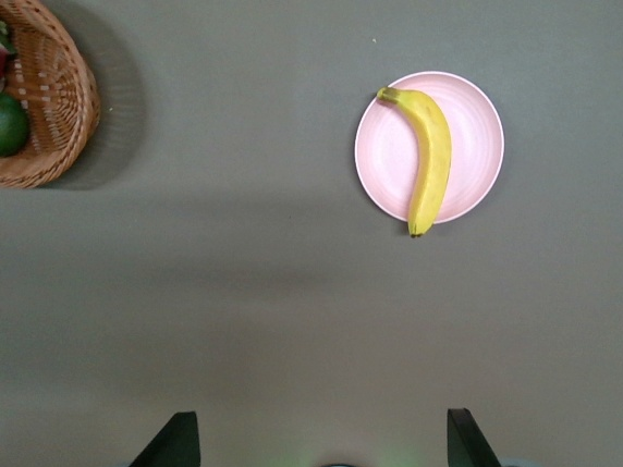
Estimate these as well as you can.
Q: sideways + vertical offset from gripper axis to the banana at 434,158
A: It's 12.1 centimeters to the right and 15.0 centimeters up.
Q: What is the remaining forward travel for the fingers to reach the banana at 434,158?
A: Roughly 39.8 centimeters.
